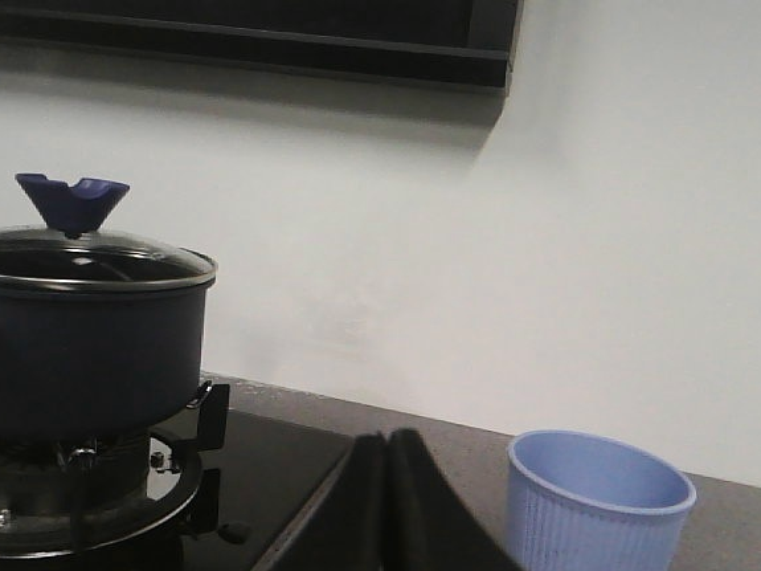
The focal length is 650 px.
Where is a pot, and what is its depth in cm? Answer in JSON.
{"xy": [84, 317], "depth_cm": 33.0}
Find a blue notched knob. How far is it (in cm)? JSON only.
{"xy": [74, 211], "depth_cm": 38.4}
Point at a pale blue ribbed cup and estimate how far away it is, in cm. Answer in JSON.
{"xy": [597, 506], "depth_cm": 26.0}
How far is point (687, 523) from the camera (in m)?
0.481
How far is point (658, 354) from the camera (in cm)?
58.7
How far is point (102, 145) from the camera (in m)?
0.674
